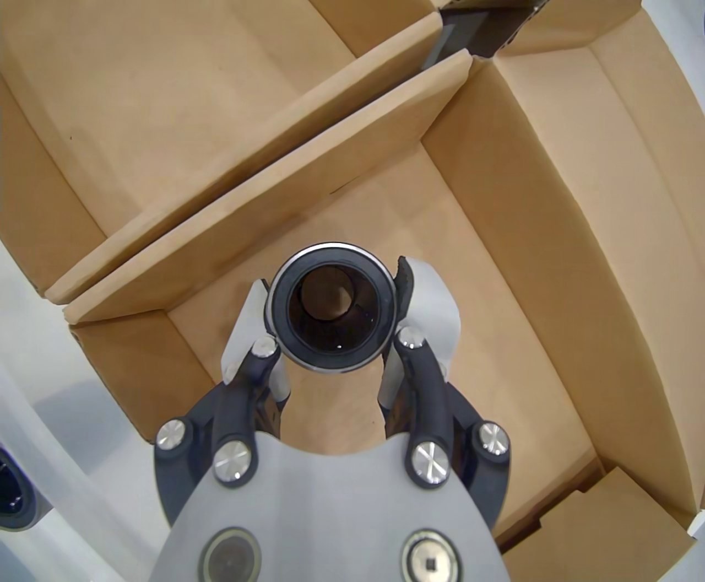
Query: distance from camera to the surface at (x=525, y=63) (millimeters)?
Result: ~125 millimeters
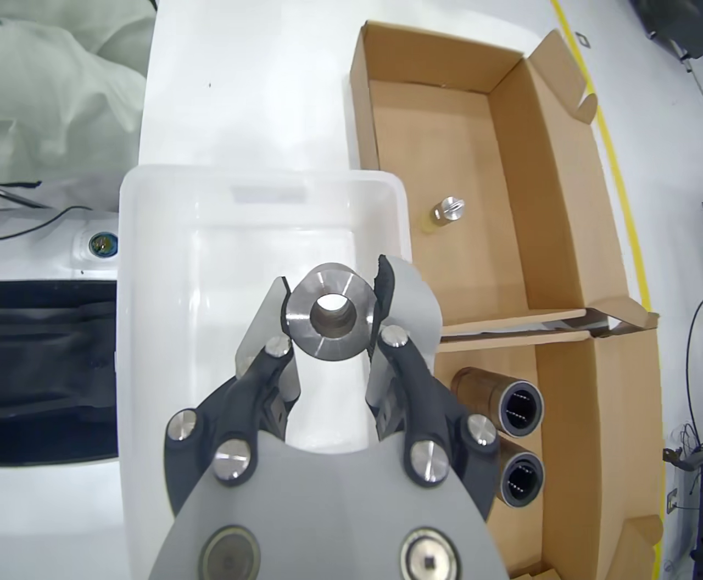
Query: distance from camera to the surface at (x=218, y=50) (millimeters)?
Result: ~296 millimeters
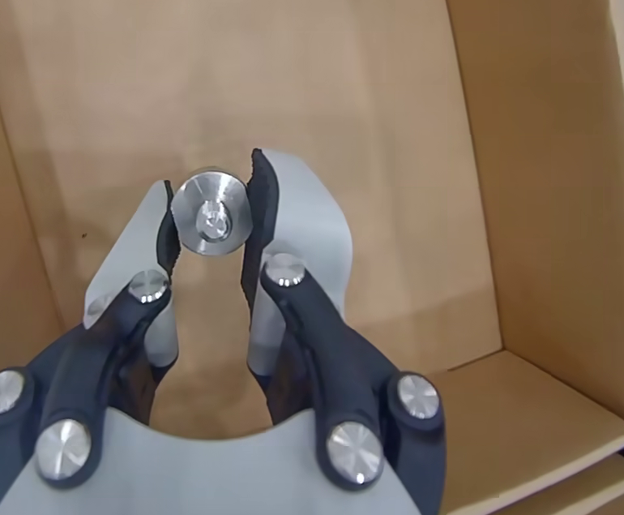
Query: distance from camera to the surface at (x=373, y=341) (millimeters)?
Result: ~203 millimeters
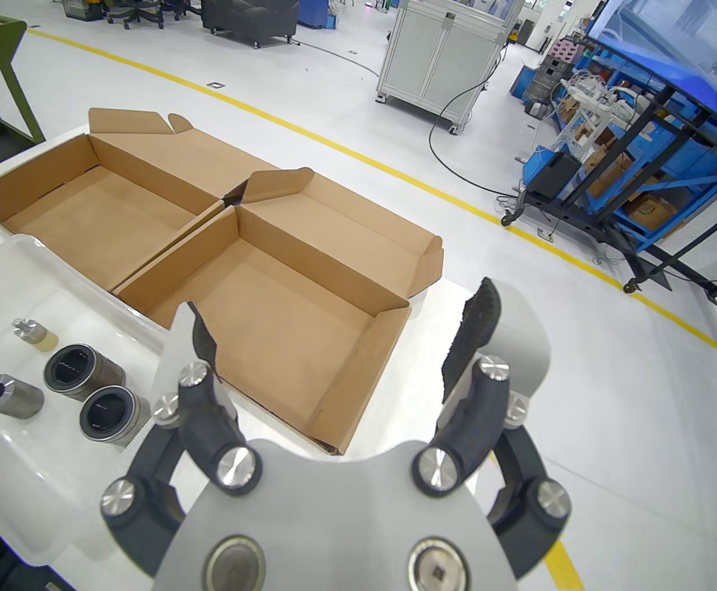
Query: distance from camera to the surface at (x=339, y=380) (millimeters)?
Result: ~371 millimeters
